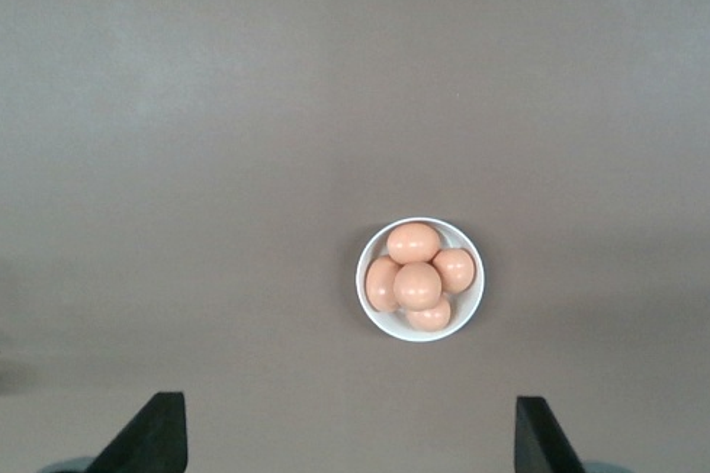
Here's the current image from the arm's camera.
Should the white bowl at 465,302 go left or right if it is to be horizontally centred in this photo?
left
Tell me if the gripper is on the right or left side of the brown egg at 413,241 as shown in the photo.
left
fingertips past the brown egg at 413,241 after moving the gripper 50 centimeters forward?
yes
